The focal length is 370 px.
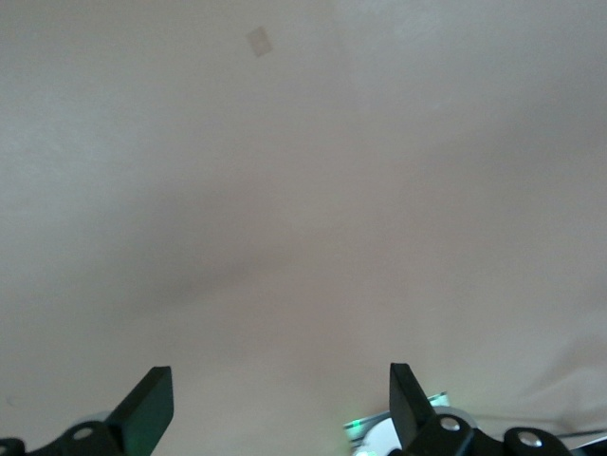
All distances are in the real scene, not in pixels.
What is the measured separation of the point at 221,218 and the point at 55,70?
26.8cm

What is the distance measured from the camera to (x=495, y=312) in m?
0.620

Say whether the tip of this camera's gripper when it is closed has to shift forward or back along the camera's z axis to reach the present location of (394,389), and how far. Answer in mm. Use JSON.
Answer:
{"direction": "back", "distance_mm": 22}

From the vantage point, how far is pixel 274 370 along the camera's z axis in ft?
2.051

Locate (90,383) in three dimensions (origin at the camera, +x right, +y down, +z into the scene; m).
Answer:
(-0.358, 0.250, 0.603)

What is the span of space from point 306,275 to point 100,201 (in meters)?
0.311

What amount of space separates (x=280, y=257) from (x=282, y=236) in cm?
3.5

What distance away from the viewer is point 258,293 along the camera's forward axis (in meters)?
0.570

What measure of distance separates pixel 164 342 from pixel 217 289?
131 millimetres

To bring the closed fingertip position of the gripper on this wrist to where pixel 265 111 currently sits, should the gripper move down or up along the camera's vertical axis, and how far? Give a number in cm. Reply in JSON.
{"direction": "up", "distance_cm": 21.9}

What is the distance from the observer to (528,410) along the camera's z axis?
0.710 meters

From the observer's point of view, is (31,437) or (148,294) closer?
(148,294)

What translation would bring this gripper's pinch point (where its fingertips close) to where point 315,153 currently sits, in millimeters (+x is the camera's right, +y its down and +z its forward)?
(22, -169, 337)

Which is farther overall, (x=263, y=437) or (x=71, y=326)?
(x=263, y=437)

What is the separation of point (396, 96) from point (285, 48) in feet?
0.510

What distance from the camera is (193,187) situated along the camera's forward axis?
0.505 m

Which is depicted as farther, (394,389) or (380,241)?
(380,241)

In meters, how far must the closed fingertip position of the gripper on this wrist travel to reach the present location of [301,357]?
0.480

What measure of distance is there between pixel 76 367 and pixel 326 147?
528 mm

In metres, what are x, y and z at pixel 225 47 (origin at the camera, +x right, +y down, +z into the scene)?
(-0.099, -0.225, 0.448)

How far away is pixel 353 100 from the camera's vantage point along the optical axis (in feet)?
1.578

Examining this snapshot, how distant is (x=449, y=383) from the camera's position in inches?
26.32

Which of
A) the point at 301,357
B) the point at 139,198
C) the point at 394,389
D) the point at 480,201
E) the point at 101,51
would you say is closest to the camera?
the point at 394,389

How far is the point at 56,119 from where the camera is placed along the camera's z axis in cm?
46.1

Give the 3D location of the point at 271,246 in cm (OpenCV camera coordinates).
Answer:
(-5.1, 2.1, 54.4)

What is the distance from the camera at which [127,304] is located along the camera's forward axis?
1.832ft

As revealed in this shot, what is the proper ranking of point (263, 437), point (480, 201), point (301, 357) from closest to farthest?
point (480, 201)
point (301, 357)
point (263, 437)
